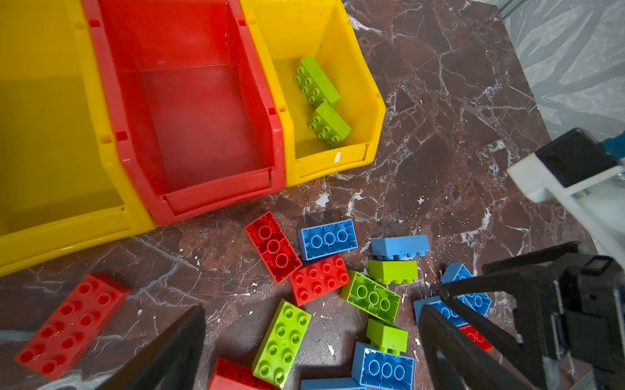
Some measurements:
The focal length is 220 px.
From the camera's perspective, should a hand pushing the lime green lego at pixel (363, 293) sideways away from the gripper start on its right or left side?
Left
Were the photo reflected across its horizontal midline, where would the red container at pixel (198, 127) end up, right or left?
Left
If you rotated this photo by 180 degrees, would the lime green lego at pixel (363, 293) be the higher of the two, compared with the small lime green brick at pixel (272, 364)?
No
